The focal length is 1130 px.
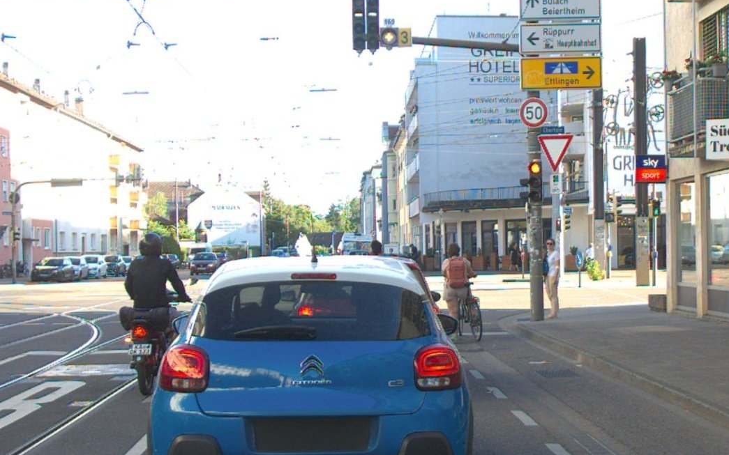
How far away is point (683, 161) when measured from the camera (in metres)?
22.0

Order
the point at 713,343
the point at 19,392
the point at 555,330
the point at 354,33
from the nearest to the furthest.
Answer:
the point at 19,392
the point at 713,343
the point at 555,330
the point at 354,33

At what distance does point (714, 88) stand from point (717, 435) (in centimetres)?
1101

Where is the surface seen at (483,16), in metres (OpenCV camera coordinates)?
(7.90, -13.28, 74.15)

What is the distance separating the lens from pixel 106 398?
12.0 m

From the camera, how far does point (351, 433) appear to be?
18.1 ft

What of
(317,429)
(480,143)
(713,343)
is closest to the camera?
(317,429)

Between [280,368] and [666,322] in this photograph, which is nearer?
[280,368]

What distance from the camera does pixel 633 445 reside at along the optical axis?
890 cm

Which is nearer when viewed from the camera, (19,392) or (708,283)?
(19,392)

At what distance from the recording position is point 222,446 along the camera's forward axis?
551cm

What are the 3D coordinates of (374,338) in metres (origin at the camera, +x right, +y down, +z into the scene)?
(0.05, 0.54, 5.67)

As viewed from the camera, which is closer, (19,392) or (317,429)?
(317,429)

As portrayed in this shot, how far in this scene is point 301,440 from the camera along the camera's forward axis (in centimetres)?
551

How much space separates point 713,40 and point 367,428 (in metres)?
17.2

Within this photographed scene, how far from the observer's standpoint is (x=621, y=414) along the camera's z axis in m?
10.4

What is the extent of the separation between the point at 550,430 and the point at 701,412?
168cm

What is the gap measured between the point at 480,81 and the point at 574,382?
203ft

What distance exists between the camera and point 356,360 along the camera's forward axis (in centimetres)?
559

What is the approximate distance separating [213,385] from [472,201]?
208 ft

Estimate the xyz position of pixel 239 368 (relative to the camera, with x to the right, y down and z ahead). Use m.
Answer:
(-0.62, 0.66, 5.61)

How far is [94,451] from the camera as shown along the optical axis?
8.89 m

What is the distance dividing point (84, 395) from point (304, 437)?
23.8ft
